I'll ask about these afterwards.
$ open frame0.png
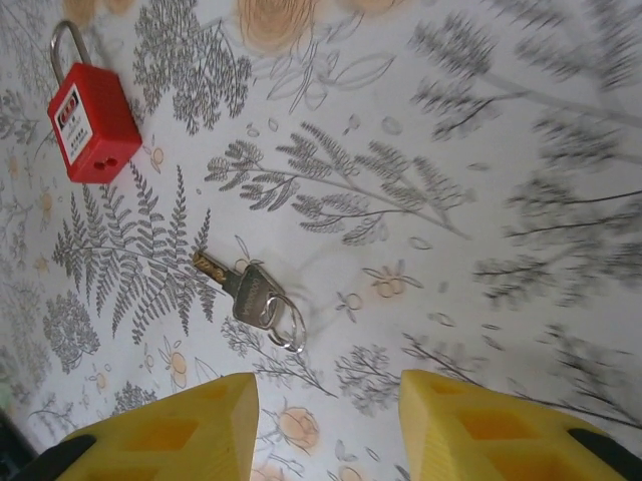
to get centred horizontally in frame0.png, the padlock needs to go right.
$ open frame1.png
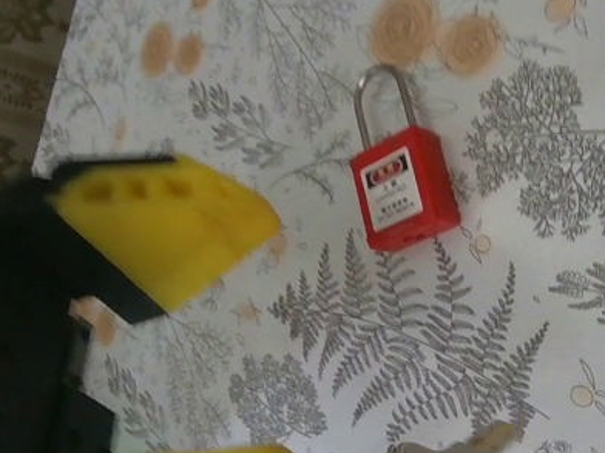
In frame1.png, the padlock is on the right.
